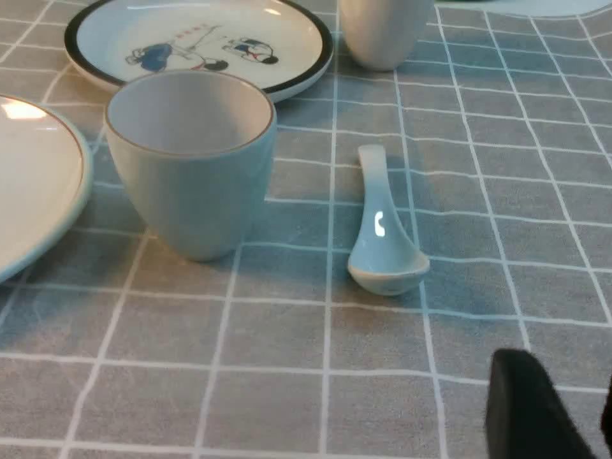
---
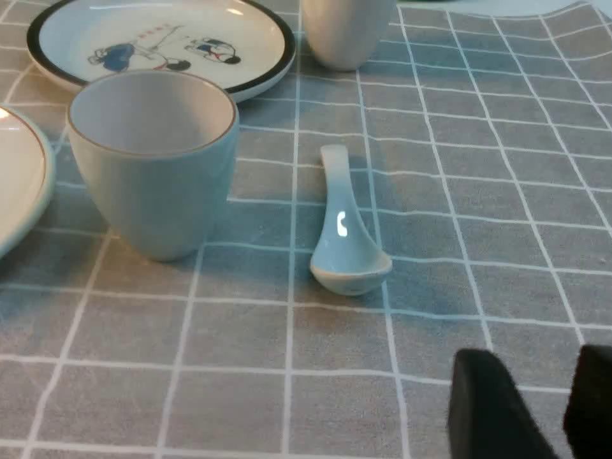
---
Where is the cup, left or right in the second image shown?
left
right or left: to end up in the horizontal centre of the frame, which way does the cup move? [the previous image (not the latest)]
right
